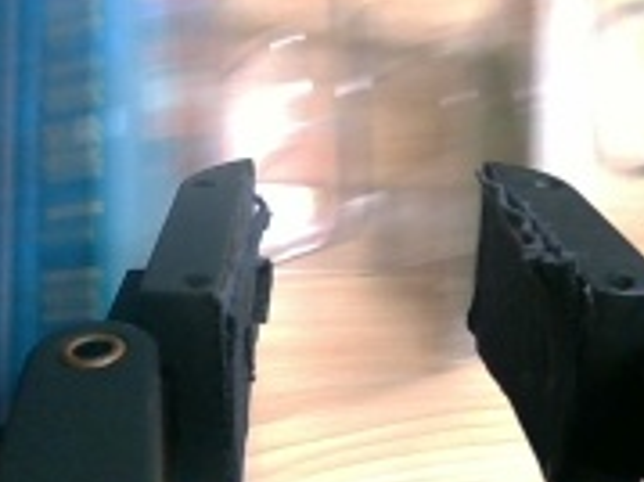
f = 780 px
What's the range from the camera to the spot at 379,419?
15.9 inches.
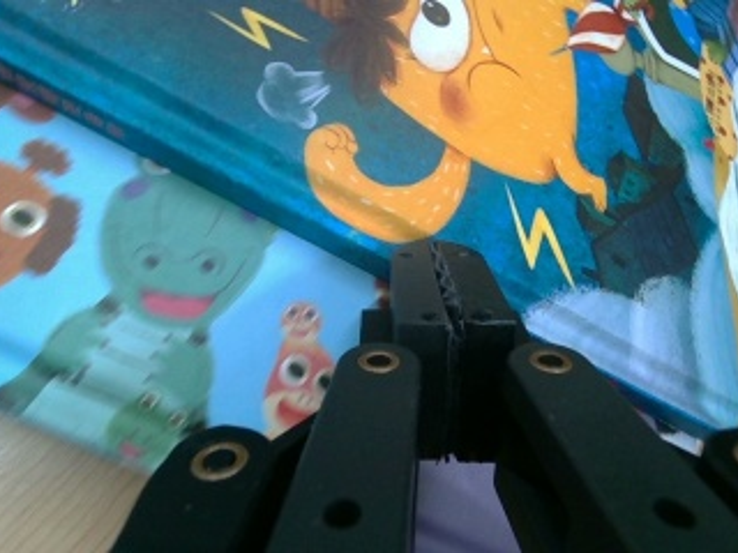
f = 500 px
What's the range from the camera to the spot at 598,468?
2.0 inches.
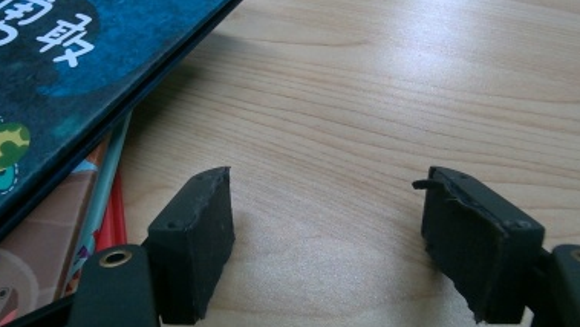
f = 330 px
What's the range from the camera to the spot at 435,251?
3.7 inches.
